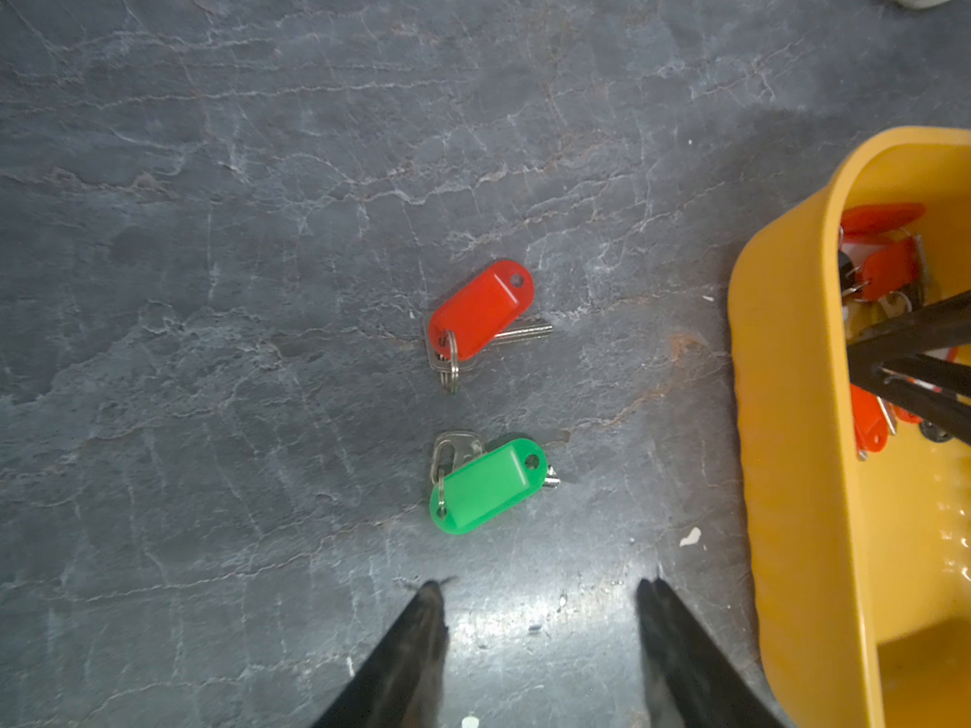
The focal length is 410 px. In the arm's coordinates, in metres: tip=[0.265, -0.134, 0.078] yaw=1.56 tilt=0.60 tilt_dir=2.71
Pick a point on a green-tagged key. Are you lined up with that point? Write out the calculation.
Green-tagged key: at (488, 484)
Where the gripper would land if lowered straight down: (494, 515)
Gap right in the picture ≈ -0.002 m
Gap up in the picture ≈ 0.012 m
Picture right, in the arm's axes = (cos(yaw), sin(yaw)) = (cos(1.56), sin(1.56)) = (0.011, 1.000)
Picture up, in the arm's axes = (-sin(yaw), cos(yaw)) = (-1.000, 0.011)
Move = gap right × picture right + gap up × picture up = -0.002 × (0.011, 1.000) + 0.012 × (-1.000, 0.011) = (-0.012, -0.002) m
Goal = tip + move = (0.265, -0.134) + (-0.012, -0.002) = (0.253, -0.136) m
Length of the move = √((-0.012)² + (-0.002)²) = 0.012 m
Lined up (within 0.02 m)? 0.012 < 0.02, so yes
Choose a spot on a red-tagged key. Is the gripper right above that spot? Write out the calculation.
Red-tagged key: at (483, 309)
Where the gripper would land if lowered straight down: (494, 515)
Gap right in the picture ≈ -0.005 m
Gap up in the picture ≈ 0.077 m
Picture right, in the arm's axes = (cos(yaw), sin(yaw)) = (cos(1.56), sin(1.56)) = (0.011, 1.000)
Picture up, in the arm's axes = (-sin(yaw), cos(yaw)) = (-1.000, 0.011)
Move = gap right × picture right + gap up × picture up = -0.005 × (0.011, 1.000) + 0.077 × (-1.000, 0.011) = (-0.077, -0.004) m
Goal = tip + move = (0.265, -0.134) + (-0.077, -0.004) = (0.188, -0.138) m
Length of the move = √((-0.077)² + (-0.004)²) = 0.077 m
Lined up (within 0.02 m)? 0.077 ≥ 0.02, so no
